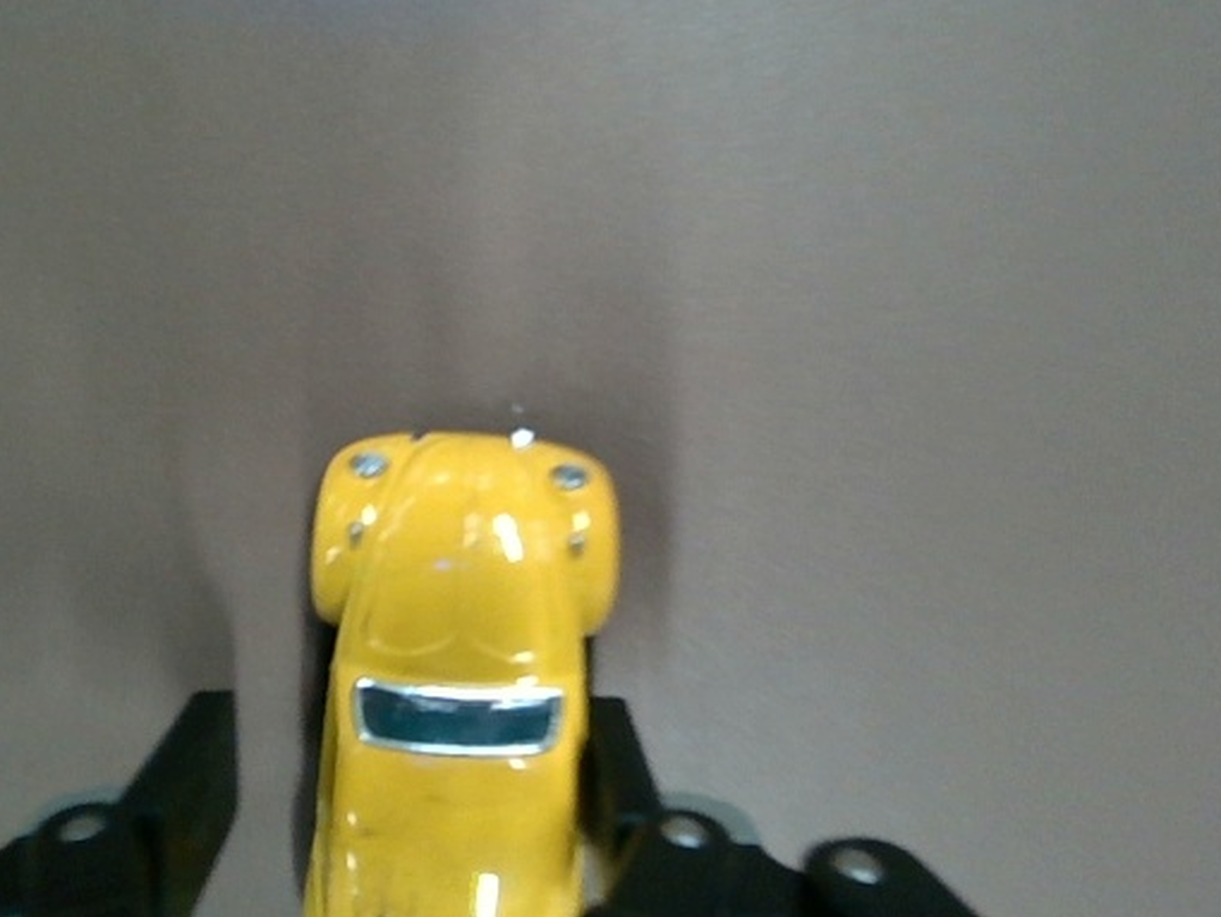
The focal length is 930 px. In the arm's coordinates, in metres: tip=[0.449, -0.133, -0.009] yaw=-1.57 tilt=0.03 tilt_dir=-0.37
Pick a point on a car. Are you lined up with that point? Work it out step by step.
Car: pixel (458, 664)
Going straight down, the gripper lands at: (414, 740)
Error right in the image ≈ 0.008 m
Error up in the image ≈ 0.027 m
Image right, in the arm's axes = (cos(yaw), sin(yaw)) = (cos(-1.57), sin(-1.57)) = (0.001, -1.000)
Image up, in the arm's axes = (-sin(yaw), cos(yaw)) = (1.000, 0.001)
Move = error right · image right + error up · image up = 0.008 · (0.001, -1.000) + 0.027 · (1.000, 0.001) = (0.027, -0.008) m
Target = tip + move = (0.449, -0.133) + (0.027, -0.008) = (0.476, -0.141) m
Distance to move = √(0.027² + (-0.008)²) = 0.028 m
Lined up (within 0.02 m)? 0.028 ≥ 0.02, so no
